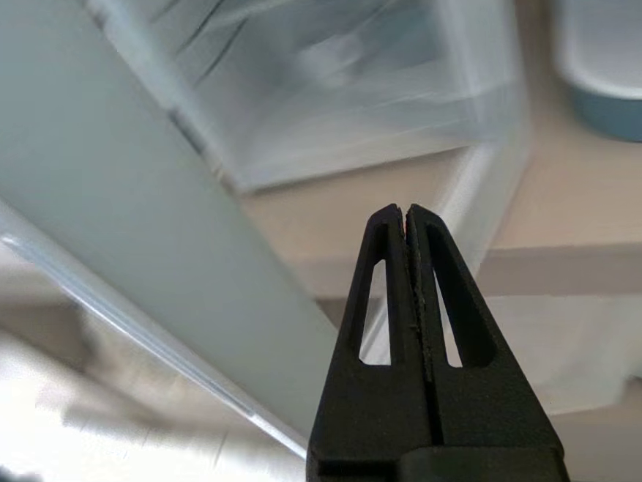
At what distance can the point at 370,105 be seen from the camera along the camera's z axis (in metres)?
0.58

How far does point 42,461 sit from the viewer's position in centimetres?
185.5

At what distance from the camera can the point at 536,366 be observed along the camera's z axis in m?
0.73

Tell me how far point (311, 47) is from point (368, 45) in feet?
0.24

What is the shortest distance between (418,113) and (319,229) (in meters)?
0.18

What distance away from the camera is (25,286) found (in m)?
0.87

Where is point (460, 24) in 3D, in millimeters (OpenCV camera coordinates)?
(112, -174, 372)

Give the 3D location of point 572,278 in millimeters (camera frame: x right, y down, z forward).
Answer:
(253, 38, 452)

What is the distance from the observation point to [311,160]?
594 millimetres

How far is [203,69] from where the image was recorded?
61.2 cm

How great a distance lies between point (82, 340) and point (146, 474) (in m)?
0.52

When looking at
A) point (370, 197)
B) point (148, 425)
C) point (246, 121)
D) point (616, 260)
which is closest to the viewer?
point (616, 260)

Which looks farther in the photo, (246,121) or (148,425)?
(148,425)

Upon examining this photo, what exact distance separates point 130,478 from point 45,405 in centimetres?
49.8

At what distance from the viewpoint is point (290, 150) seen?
0.60 meters

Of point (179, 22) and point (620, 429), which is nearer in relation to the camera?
point (179, 22)

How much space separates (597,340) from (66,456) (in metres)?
1.88

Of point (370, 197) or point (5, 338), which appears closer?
point (370, 197)

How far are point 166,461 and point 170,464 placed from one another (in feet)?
0.07

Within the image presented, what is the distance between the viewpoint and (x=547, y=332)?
0.69 meters

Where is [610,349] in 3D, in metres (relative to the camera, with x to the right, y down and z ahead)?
(0.430, 0.160, 0.661)

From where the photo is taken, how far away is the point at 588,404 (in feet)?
2.42

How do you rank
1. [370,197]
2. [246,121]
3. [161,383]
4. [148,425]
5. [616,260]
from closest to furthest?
[616,260]
[370,197]
[246,121]
[161,383]
[148,425]
